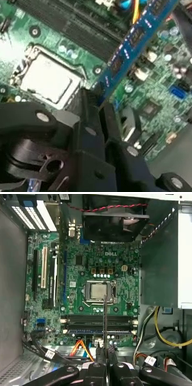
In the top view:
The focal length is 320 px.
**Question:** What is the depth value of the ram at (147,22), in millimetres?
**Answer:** approximately 158mm

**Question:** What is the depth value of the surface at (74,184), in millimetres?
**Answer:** approximately 87mm

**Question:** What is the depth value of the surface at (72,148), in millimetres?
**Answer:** approximately 113mm

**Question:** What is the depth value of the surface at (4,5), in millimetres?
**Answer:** approximately 312mm

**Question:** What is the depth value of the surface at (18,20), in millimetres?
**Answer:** approximately 318mm

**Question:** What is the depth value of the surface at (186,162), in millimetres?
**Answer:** approximately 337mm

